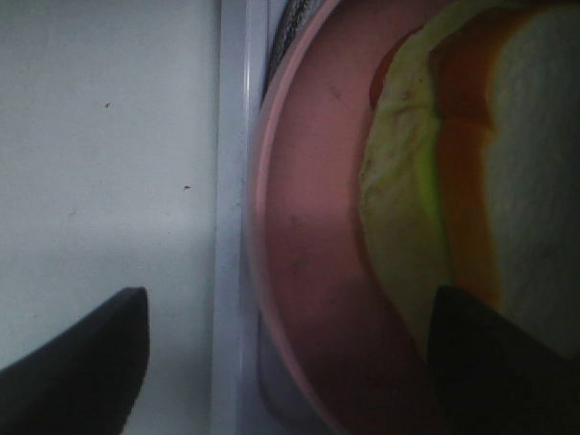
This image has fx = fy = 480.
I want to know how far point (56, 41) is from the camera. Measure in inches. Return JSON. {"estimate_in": 7.5}
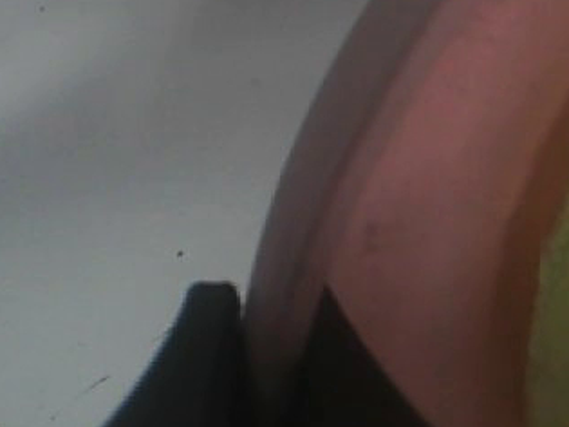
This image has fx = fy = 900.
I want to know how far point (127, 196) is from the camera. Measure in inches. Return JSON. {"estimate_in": 9.5}
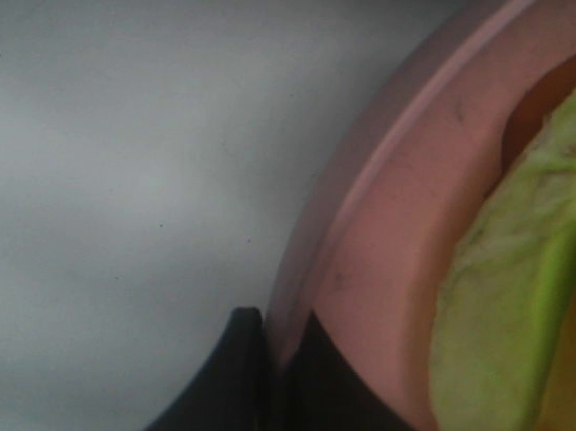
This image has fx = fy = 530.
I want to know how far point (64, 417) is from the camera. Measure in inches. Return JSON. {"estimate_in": 9.0}
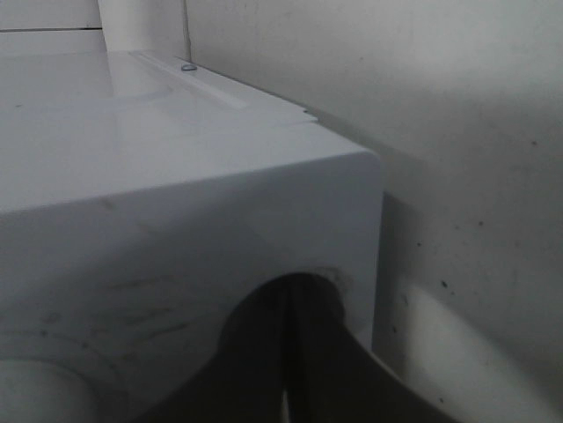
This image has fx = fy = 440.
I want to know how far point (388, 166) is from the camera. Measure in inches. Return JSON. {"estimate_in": 5.3}
